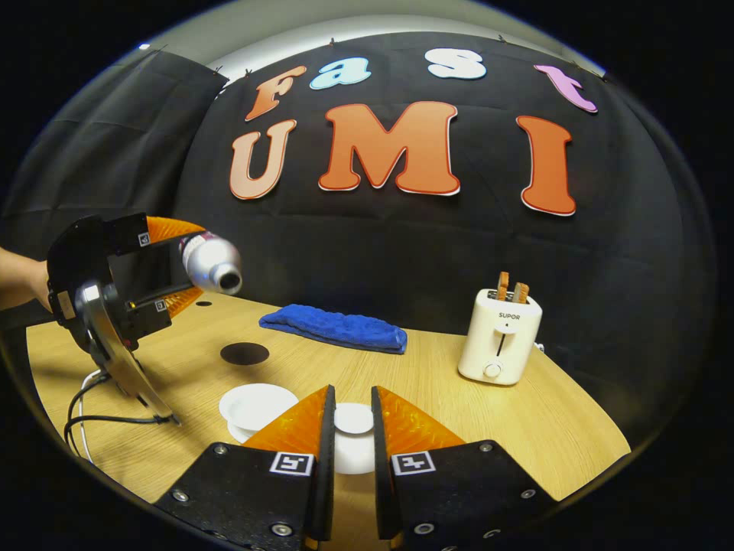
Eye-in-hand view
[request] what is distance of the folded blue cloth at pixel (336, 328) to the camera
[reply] 554mm
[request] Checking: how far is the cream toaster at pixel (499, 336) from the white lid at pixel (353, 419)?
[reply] 319mm
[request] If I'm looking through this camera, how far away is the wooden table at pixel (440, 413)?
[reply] 290mm
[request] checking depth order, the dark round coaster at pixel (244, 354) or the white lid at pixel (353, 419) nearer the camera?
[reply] the white lid
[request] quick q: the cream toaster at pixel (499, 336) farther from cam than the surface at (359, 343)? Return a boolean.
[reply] false
